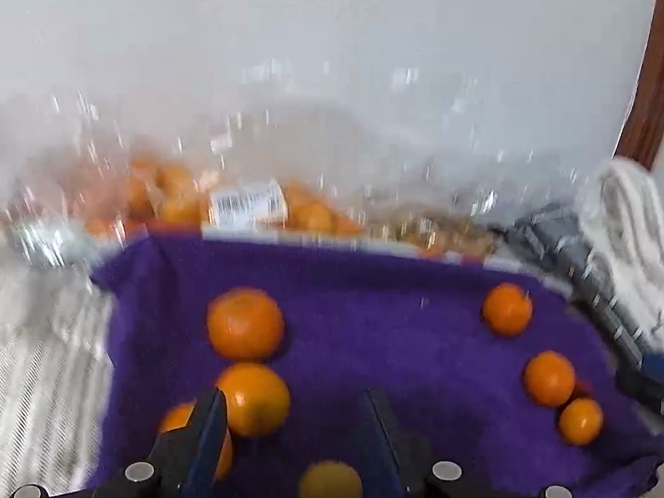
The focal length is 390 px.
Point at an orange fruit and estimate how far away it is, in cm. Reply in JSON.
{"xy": [244, 318], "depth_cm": 19.7}
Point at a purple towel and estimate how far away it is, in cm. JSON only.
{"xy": [398, 327], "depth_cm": 26.0}
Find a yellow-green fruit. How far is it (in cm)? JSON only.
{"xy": [328, 485], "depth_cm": 14.0}
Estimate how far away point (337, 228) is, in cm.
31.1
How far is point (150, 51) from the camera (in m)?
0.284
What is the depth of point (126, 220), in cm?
24.0
